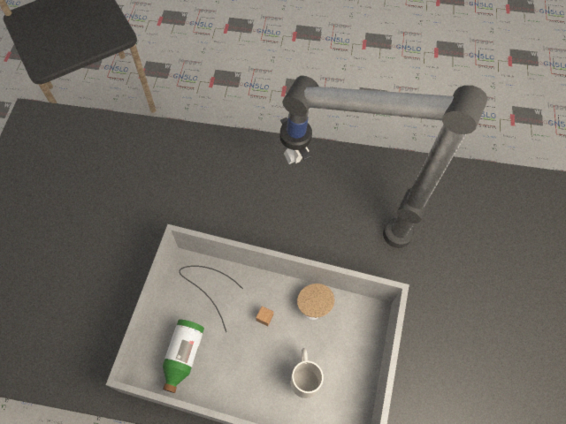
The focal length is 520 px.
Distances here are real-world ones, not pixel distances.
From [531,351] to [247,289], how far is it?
705mm

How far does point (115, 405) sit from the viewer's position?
47.92 inches

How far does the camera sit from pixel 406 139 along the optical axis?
7.882 feet

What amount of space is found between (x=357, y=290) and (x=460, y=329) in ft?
0.88

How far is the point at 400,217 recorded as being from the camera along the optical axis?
4.204ft

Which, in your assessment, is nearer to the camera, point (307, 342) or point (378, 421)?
point (378, 421)

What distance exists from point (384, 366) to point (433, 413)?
6.22 inches

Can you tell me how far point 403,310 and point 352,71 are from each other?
5.351 feet

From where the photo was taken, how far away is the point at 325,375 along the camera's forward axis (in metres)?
1.26

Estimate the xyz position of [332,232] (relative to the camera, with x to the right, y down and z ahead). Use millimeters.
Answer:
(132, 56, 1429)

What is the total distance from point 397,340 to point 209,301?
18.50 inches

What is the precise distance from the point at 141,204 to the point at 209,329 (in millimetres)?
410

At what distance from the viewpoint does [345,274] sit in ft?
4.11

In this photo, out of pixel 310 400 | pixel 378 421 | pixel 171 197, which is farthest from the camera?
pixel 171 197

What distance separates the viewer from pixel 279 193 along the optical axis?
4.845 feet

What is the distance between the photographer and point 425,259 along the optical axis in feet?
4.60

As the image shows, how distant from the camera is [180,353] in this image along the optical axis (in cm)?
120.7

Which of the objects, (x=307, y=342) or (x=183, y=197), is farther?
(x=183, y=197)

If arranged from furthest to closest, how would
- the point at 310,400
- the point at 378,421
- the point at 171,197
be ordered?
the point at 171,197 → the point at 310,400 → the point at 378,421

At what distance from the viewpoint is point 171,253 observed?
1.34 meters

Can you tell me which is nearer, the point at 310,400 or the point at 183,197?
the point at 310,400

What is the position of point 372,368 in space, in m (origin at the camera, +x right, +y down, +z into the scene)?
(0.214, 0.376, 1.272)

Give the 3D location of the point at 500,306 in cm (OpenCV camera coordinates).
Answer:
(54.4, 23.7, 135.3)
